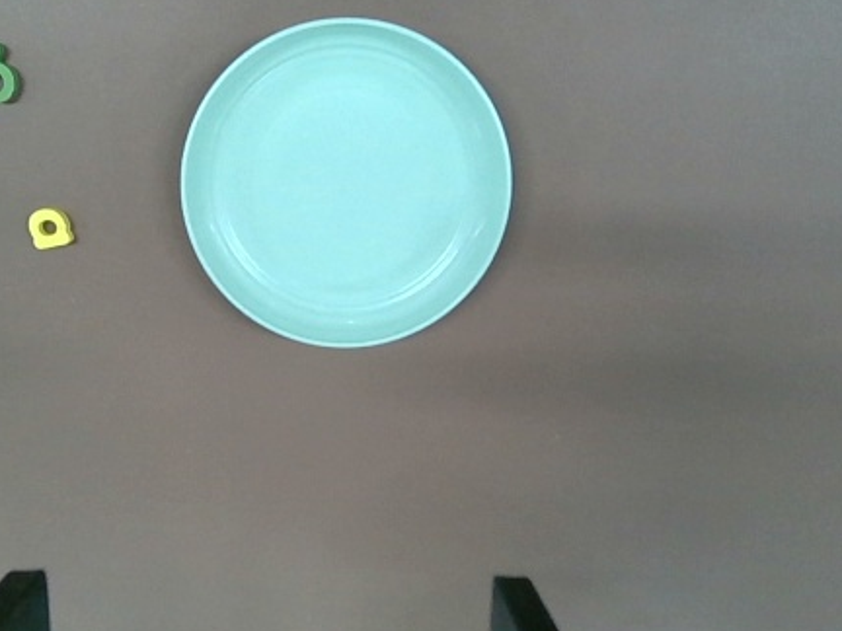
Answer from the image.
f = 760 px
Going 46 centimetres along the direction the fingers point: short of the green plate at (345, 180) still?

no

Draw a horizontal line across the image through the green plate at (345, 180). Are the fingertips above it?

no

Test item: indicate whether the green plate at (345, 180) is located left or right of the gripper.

right

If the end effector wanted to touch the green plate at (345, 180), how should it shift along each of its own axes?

right by 2.6 centimetres / up by 11.0 centimetres / forward by 32.3 centimetres

